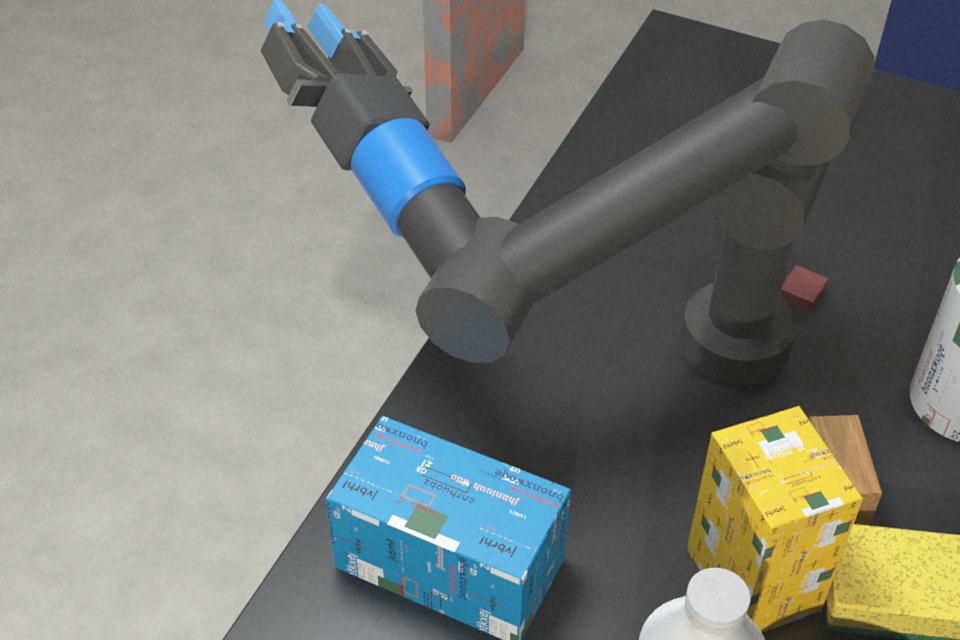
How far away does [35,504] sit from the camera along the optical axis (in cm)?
170.8

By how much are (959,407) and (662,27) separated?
20.59 inches

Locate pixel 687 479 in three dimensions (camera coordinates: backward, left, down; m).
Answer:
(-0.918, -0.142, 0.109)

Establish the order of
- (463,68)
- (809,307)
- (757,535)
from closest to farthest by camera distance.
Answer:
(757,535) < (809,307) < (463,68)

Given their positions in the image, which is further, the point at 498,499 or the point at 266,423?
the point at 266,423

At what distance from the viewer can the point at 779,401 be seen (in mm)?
966

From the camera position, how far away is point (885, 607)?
816mm

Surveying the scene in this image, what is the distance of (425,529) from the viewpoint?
0.796 m

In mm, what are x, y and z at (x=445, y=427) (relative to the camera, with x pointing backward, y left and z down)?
(-947, 24, 76)

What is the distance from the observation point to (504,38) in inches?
89.14

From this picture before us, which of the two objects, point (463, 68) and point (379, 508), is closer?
point (379, 508)

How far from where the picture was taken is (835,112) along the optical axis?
784mm

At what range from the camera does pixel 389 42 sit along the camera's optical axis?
239.1 cm

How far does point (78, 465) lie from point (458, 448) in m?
1.052

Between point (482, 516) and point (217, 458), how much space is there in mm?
1020

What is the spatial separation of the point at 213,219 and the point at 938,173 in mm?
1233

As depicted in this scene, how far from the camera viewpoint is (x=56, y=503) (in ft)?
5.607
